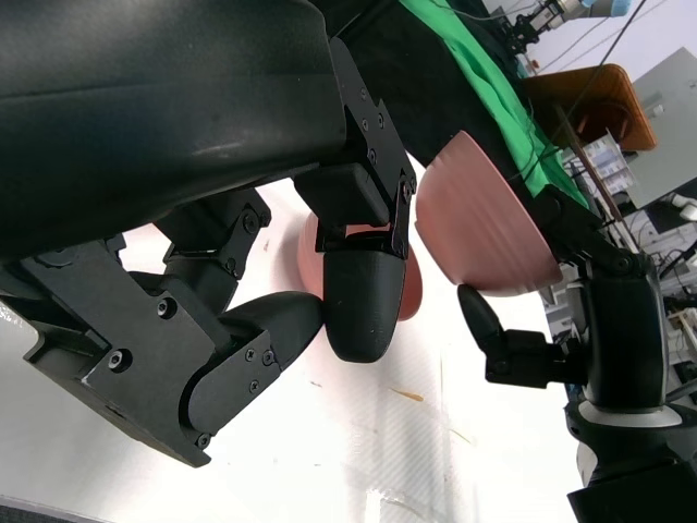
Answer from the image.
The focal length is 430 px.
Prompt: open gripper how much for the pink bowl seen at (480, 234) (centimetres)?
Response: 9.4

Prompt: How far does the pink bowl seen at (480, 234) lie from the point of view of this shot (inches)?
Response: 9.8

